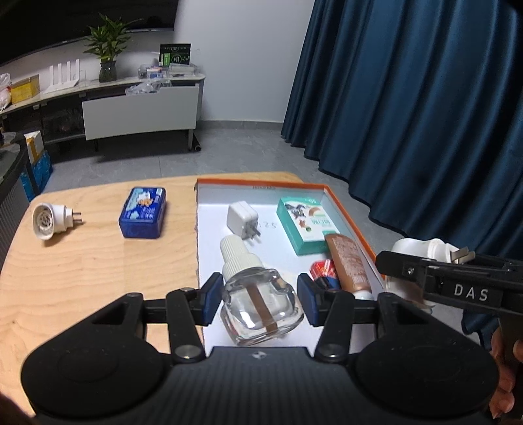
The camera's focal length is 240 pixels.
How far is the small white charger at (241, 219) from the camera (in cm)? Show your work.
Actual size ~ 5.4 cm
Edge pixels: (240, 201), (244, 239)
Size in the image = sqrt((244 - 240)**2 + (239 - 201)**2) = 38 px
Distance = focal length * actual size / size in the image = 240 * 5.4 / 38 = 34.1 cm
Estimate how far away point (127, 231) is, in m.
0.302
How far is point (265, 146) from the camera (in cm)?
158.4
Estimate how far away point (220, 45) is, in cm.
125.4
